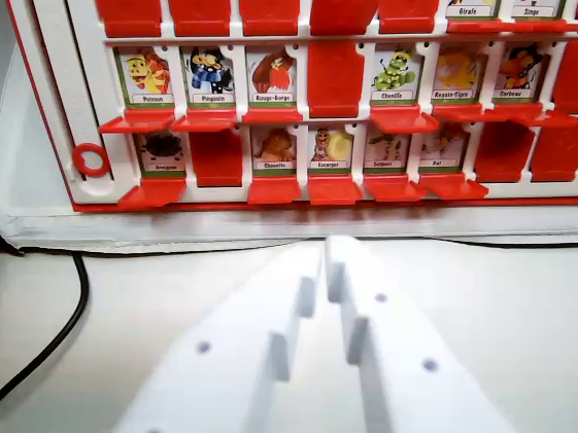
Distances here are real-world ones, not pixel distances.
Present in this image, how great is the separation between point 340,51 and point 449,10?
55 millimetres

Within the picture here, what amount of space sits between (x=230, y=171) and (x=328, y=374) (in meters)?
0.129

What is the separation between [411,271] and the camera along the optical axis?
0.224 meters

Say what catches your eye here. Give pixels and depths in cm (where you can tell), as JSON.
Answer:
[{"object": "pale table", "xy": [530, 317], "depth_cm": 21.3}, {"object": "board", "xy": [52, 92], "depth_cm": 18.1}, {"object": "black cable", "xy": [72, 320]}]

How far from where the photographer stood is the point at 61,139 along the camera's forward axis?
191 mm

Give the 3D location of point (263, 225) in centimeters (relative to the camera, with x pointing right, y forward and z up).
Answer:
(-1.6, 21.9, -0.6)

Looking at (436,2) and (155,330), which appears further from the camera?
(155,330)

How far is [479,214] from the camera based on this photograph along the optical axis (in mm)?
221

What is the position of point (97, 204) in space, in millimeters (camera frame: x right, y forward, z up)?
(-115, 213, 7)

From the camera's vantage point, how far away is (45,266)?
8.71 inches

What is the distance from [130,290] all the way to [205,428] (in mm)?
189

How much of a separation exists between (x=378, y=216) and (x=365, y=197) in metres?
0.018

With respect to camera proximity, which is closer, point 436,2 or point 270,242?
point 436,2

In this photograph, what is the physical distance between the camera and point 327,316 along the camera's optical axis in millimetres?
217

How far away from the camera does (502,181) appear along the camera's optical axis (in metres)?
0.210

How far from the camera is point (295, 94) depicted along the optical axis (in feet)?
0.626

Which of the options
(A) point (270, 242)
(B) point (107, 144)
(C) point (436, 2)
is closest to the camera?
(C) point (436, 2)

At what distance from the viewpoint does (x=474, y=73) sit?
0.612ft
